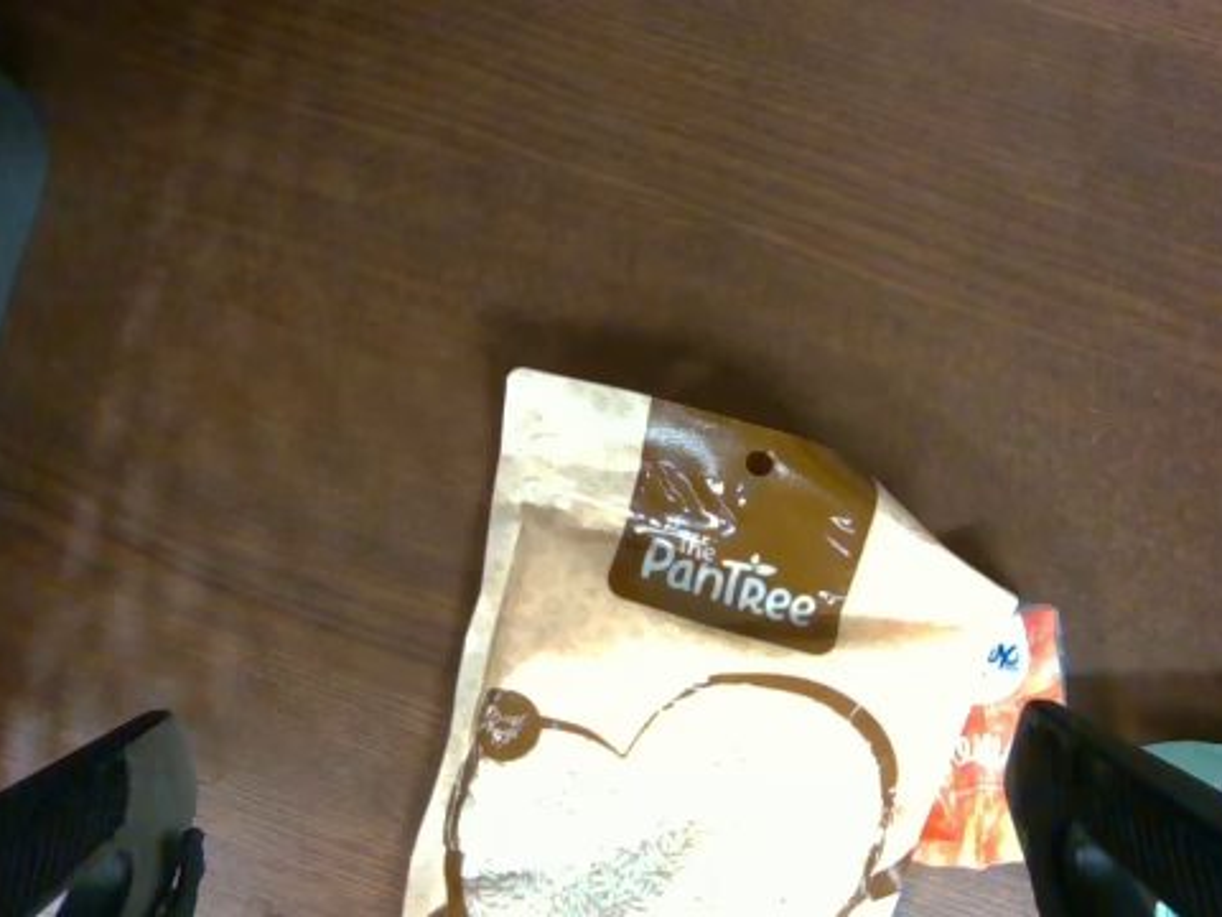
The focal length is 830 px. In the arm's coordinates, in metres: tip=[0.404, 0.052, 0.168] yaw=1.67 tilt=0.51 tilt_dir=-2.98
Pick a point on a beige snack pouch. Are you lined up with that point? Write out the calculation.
Beige snack pouch: at (731, 627)
Spot straight below the gripper: (619, 599)
Error right in the picture ≈ 0.033 m
Error up in the picture ≈ -0.007 m
Picture right, in the arm's axes = (cos(yaw), sin(yaw)) = (cos(1.67), sin(1.67)) = (-0.099, 0.995)
Picture up, in the arm's axes = (-sin(yaw), cos(yaw)) = (-0.995, -0.099)
Move = error right × picture right + error up × picture up = 0.033 × (-0.099, 0.995) + (-0.007) × (-0.995, -0.099) = (0.004, 0.034) m
Goal = tip + move = (0.404, 0.052) + (0.004, 0.034) = (0.408, 0.086) m
Length of the move = √(0.004² + 0.034²) = 0.034 m
Lined up (within 0.02 m)? 0.034 ≥ 0.02, so no
